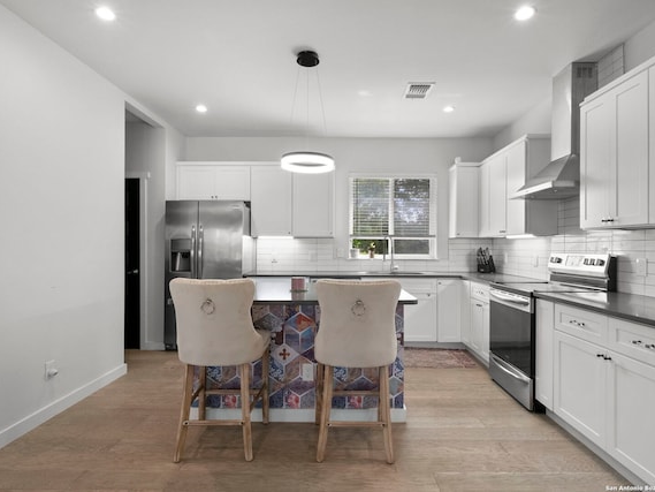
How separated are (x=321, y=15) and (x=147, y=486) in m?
2.99

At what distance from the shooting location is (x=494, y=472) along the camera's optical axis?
2188 millimetres

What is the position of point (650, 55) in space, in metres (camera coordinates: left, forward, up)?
(-2.21, 2.62, 1.30)

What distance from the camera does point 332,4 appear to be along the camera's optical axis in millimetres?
2473

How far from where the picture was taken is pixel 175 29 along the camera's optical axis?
110 inches

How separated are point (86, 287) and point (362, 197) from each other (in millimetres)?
3476

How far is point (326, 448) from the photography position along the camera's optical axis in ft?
8.09

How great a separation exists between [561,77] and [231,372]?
11.9 ft

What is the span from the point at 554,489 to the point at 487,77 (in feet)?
10.4

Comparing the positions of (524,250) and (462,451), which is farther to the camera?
(524,250)

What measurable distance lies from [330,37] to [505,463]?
9.99 feet

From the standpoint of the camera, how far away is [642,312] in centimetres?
202

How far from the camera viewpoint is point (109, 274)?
367 centimetres

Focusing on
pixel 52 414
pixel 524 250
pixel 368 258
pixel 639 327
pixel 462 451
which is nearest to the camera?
pixel 639 327

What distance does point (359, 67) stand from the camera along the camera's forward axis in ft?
10.9

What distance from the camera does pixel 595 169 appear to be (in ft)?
9.05

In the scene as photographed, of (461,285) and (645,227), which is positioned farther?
(461,285)

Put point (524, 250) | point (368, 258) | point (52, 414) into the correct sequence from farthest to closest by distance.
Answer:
point (368, 258) > point (524, 250) > point (52, 414)

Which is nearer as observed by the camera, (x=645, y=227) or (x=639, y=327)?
(x=639, y=327)

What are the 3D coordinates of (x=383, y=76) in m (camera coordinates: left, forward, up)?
(-0.51, 3.50, 1.52)

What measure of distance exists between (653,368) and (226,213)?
410 centimetres

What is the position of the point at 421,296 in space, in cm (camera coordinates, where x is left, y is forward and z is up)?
(-118, 486, -63)

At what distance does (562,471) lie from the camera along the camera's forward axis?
2.19m
